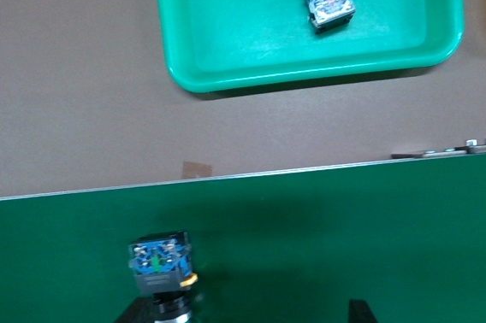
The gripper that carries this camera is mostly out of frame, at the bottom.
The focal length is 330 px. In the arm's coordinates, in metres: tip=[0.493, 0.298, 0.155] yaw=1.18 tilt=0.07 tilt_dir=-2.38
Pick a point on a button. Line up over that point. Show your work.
Button: at (162, 276)
Where the gripper would land: (268, 254)
Offset right in the picture ≈ -0.071 m
Offset up in the picture ≈ -0.006 m
Picture right, in the arm's axes = (cos(yaw), sin(yaw)) = (cos(1.18), sin(1.18)) = (0.381, 0.925)
Picture up, in the arm's axes = (-sin(yaw), cos(yaw)) = (-0.925, 0.381)
Move = offset right * picture right + offset up * picture up = -0.071 * (0.381, 0.925) + (-0.006) * (-0.925, 0.381) = (-0.022, -0.068) m
Target = tip + move = (0.493, 0.298) + (-0.022, -0.068) = (0.471, 0.230) m
Distance to move = sqrt((-0.022)^2 + (-0.068)^2) = 0.071 m
Lined up already (within 0.02 m)? 0.071 >= 0.02, so no
